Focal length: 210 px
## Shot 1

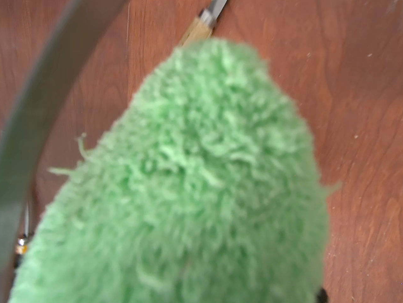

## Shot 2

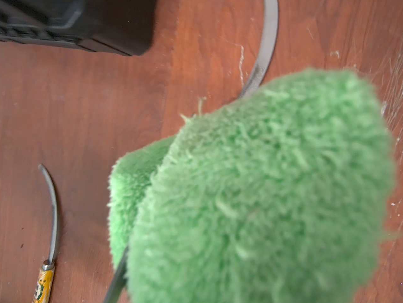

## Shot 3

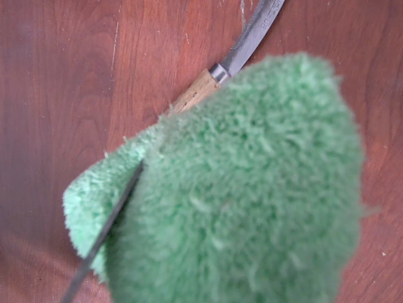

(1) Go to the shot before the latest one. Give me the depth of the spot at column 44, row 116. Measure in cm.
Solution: 40.3 cm.
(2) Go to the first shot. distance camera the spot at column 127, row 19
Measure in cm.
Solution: 23.7 cm.
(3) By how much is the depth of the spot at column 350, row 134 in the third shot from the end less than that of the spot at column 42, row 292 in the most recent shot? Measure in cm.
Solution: 11.8 cm.
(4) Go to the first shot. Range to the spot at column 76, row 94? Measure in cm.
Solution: 28.3 cm.
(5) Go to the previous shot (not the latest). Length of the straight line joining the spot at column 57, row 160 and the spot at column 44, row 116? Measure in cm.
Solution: 8.1 cm.
